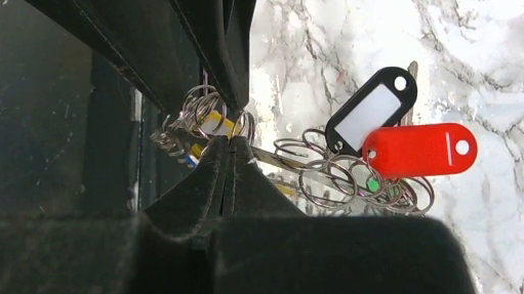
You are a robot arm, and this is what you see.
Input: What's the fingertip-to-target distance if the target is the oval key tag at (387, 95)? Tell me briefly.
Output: 0.074m in a straight line.
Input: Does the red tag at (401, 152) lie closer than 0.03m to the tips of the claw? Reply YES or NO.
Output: NO
